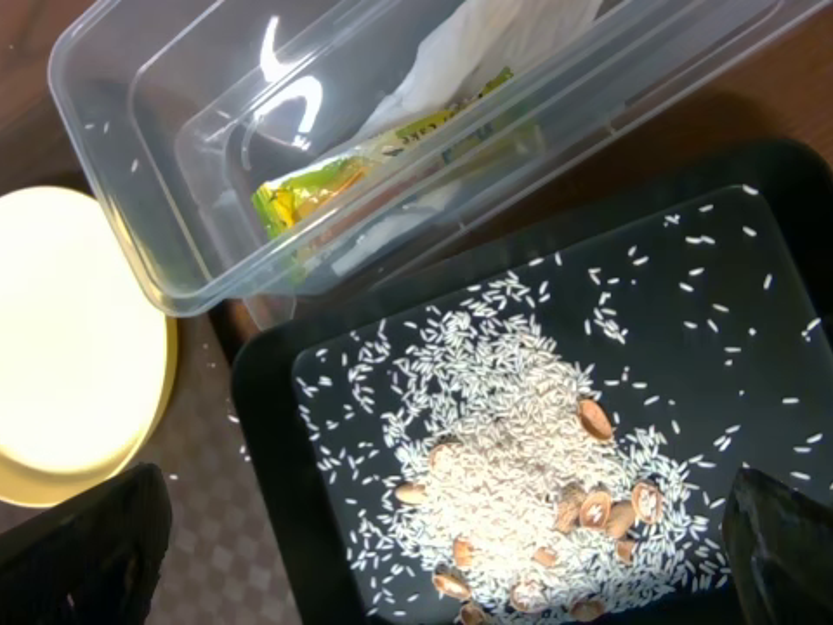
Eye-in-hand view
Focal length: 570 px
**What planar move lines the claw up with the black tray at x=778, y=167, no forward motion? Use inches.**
5.3 inches to the right, then 1.2 inches up.

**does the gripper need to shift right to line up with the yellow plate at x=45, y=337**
No.

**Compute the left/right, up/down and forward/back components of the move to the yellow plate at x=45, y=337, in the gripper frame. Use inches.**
9.6 inches to the left, then 3.4 inches down, then 9.2 inches forward.

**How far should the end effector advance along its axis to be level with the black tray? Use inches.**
6.2 inches.

